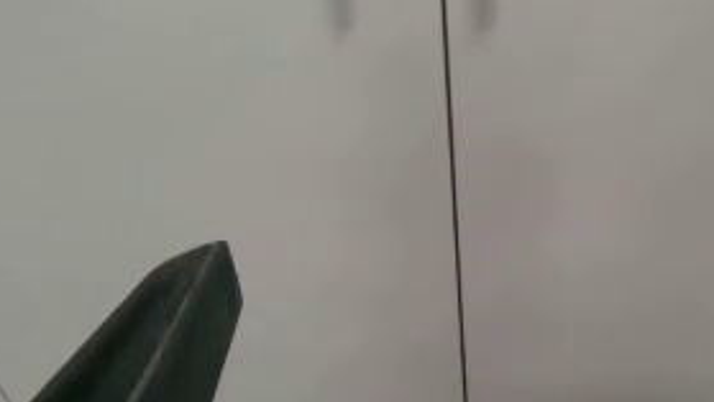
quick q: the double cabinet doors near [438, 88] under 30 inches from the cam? yes
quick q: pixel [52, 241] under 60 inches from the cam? yes
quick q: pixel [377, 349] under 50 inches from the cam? yes
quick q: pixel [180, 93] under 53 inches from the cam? yes
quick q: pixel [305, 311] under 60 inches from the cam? yes
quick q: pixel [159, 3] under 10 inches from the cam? no
